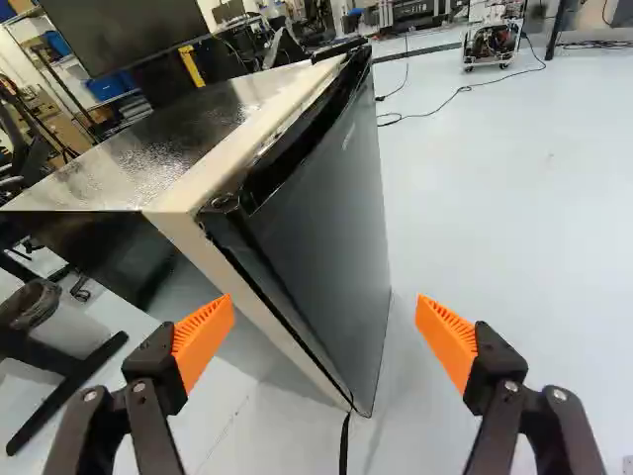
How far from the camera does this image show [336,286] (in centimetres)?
33.8

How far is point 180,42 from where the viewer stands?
9.509 feet

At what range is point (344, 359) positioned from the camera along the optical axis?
0.407 m

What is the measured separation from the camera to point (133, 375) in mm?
103

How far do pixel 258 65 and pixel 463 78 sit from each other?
3985mm

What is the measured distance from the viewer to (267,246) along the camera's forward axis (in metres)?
0.183

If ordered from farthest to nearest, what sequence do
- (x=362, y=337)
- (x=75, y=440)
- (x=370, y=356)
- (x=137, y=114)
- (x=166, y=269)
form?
1. (x=137, y=114)
2. (x=370, y=356)
3. (x=362, y=337)
4. (x=166, y=269)
5. (x=75, y=440)

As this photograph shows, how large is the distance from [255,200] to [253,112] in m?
0.175

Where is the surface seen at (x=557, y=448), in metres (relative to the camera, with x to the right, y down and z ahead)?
(0.086, 0.076, 0.084)

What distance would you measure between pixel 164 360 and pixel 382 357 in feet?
2.620

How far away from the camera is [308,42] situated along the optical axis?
5800 mm

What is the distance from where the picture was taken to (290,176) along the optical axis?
20.3cm

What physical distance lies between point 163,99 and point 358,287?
4.158 meters

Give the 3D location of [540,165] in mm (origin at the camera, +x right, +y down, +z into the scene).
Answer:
(1168, -443, 1265)

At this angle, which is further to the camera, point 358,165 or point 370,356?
point 370,356

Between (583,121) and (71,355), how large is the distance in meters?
3.026

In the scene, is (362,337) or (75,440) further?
(362,337)

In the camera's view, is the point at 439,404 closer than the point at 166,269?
No

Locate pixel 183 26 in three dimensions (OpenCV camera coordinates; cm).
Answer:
(-175.0, -270.7, 280.6)

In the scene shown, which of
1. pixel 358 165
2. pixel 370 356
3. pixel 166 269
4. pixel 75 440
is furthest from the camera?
pixel 370 356

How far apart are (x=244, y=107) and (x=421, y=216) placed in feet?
3.496

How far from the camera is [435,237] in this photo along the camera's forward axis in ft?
3.579

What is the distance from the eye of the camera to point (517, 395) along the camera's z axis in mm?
99
